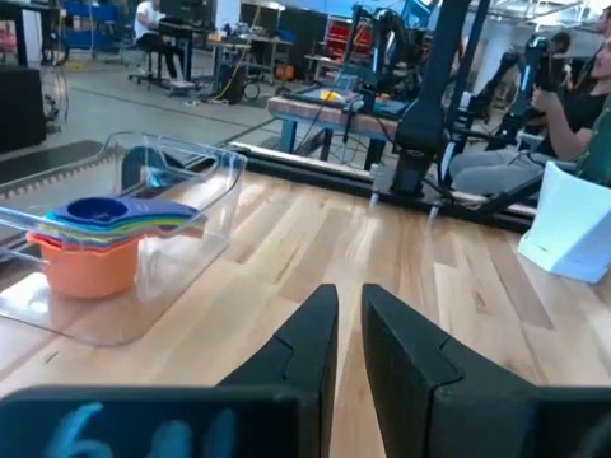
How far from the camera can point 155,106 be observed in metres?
5.086

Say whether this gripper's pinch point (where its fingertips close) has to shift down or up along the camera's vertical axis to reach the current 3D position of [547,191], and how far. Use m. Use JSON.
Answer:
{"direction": "up", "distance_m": 0.075}

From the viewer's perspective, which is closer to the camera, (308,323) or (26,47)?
(308,323)

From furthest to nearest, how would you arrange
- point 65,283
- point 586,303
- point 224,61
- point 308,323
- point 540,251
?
point 224,61, point 540,251, point 586,303, point 65,283, point 308,323

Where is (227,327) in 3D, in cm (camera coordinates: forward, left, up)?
(37.3, 7.0, -8.9)

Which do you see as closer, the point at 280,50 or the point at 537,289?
the point at 537,289

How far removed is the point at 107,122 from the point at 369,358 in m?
4.745

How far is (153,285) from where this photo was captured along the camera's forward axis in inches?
16.31

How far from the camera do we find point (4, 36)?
145.83 inches

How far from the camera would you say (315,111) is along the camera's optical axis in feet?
5.612

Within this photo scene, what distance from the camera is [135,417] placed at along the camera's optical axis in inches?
1.41

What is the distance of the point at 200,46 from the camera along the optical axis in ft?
15.524

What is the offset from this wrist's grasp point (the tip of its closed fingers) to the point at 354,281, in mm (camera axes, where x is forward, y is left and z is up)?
(372, -45, -42)

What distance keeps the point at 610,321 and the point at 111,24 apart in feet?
18.278

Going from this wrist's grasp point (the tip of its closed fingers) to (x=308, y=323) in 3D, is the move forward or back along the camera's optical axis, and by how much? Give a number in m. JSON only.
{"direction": "back", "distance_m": 0.029}

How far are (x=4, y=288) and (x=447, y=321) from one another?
43.0 cm

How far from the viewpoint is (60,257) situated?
13.57 inches

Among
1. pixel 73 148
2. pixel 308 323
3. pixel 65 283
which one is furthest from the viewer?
pixel 73 148

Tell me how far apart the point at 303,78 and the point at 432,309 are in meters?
4.431

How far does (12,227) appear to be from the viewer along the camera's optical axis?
31.5 cm

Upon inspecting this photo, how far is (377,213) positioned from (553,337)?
338 mm

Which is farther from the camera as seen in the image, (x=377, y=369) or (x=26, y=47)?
(x=26, y=47)

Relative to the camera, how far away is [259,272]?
467mm

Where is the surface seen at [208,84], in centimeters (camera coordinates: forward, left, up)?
(498.0, 116.5, 173.4)

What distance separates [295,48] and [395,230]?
4.226 meters

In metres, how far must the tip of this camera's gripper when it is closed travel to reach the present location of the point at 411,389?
0.042

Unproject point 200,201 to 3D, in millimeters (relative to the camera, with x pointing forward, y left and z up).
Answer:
(625, 158, 41)
